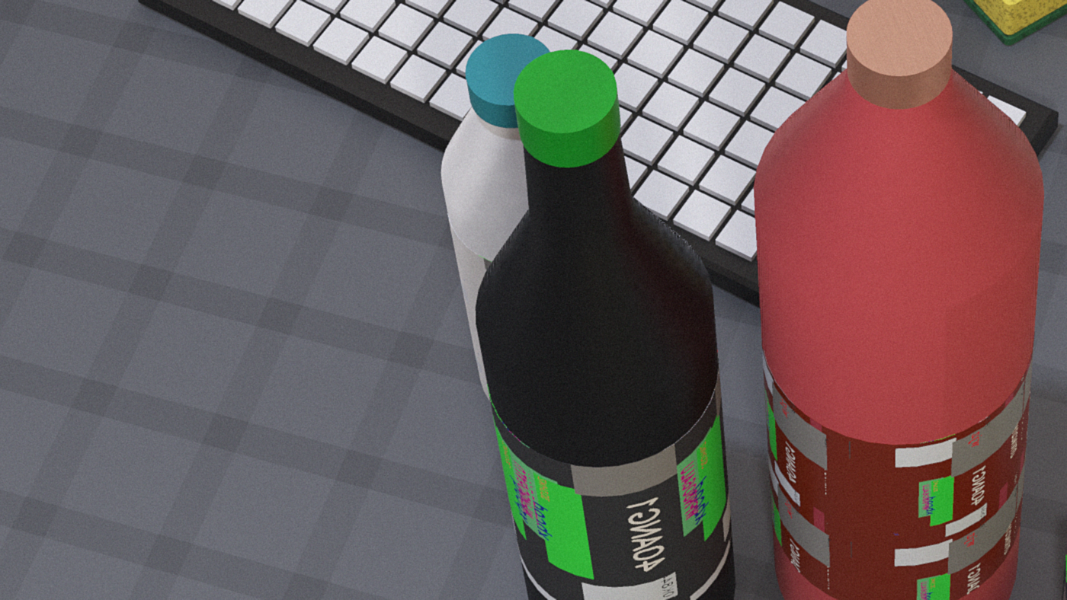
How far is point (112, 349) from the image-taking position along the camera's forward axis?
1.277m

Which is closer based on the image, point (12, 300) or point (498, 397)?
point (498, 397)

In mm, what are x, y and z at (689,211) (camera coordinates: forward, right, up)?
(1268, 60, 34)

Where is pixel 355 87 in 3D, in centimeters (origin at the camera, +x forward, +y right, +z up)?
(131.8, -7.1, 8.5)

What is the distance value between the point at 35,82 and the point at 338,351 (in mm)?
189

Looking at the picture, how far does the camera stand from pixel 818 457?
42.14 inches

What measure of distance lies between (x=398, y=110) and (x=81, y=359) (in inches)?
6.30

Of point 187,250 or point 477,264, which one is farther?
point 187,250

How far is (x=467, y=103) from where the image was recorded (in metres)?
1.305

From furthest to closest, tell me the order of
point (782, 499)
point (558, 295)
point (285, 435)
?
point (285, 435) > point (782, 499) > point (558, 295)

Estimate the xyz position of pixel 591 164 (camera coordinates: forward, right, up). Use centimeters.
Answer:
(95.9, 1.7, 3.9)

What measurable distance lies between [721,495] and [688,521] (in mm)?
22

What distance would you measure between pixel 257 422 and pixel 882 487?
28.6 centimetres

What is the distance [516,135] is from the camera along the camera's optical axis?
110.9cm

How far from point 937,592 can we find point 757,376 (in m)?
0.145

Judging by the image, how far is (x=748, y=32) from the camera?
131.6 centimetres

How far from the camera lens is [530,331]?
101.8 cm

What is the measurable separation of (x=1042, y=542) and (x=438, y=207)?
27.5cm

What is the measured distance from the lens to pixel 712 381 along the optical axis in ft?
3.480

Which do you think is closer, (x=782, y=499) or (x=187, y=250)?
(x=782, y=499)

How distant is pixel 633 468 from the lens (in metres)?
1.059

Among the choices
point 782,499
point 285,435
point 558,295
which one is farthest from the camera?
point 285,435

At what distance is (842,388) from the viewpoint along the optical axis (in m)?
1.025
